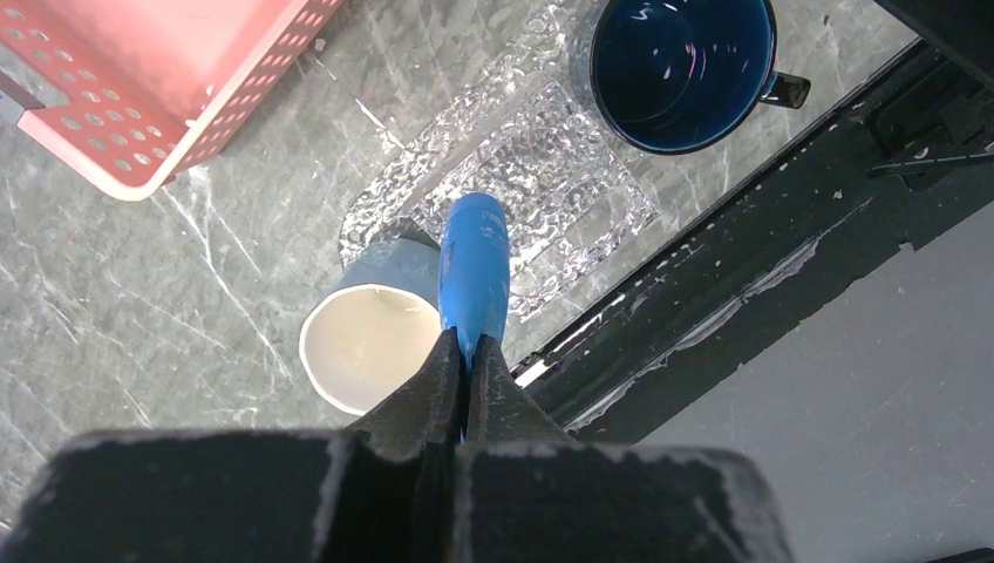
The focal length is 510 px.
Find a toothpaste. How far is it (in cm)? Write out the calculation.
Position in the image: (474, 258)
Edges: (440, 279), (509, 279)
Size in the image = 509 - 440 = 69 px
Physical size ≈ 2.5 cm
Distance from the camera = focal length * physical size / size in the image = 510 * 2.5 / 69 = 18.5 cm
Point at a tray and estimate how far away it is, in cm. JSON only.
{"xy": [564, 176], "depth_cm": 34.5}
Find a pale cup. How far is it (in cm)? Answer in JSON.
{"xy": [370, 346], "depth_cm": 31.6}
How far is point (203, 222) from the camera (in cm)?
35.4
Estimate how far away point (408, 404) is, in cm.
9.1
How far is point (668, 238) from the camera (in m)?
0.36
